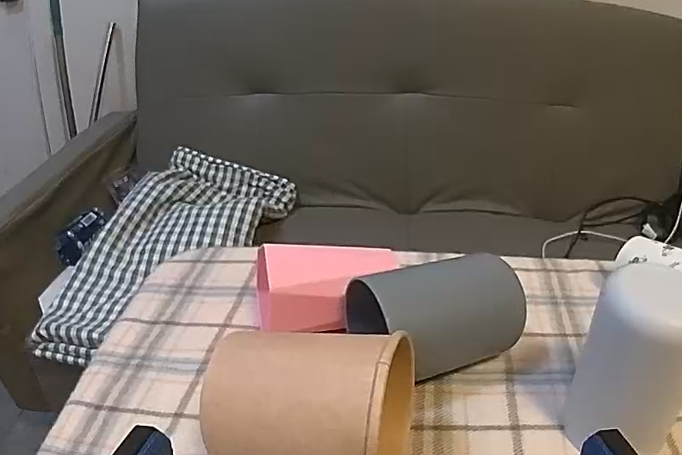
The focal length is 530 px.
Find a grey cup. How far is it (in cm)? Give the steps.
Pixel: (463, 312)
Opposite edges: (426, 263), (447, 371)
Size in pixels = √((447 - 426)² + (371 - 263)²) = 110 px
Real size ≈ 6.6 cm
Distance = focal length · real size / size in pixels = 530 · 6.6 / 110 = 31.8 cm
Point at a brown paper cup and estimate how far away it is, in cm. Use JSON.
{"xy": [296, 409], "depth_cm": 21.9}
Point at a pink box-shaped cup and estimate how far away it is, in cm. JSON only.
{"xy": [300, 281], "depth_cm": 33.3}
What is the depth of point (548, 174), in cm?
98.7
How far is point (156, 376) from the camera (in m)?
0.327
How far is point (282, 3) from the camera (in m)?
0.896
